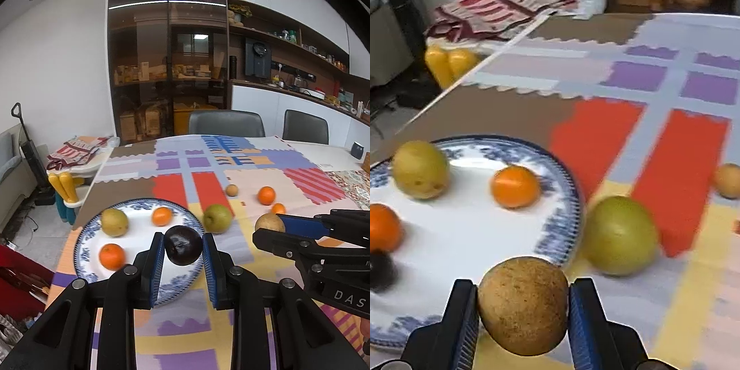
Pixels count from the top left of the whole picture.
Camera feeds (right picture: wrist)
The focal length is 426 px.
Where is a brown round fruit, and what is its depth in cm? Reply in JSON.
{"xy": [525, 313], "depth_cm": 11.0}
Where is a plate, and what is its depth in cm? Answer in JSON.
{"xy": [558, 234], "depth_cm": 28.0}
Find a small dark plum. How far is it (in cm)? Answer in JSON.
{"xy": [377, 270], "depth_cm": 26.9}
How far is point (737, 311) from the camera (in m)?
0.222
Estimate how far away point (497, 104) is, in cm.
46.1
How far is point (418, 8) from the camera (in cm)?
181.3
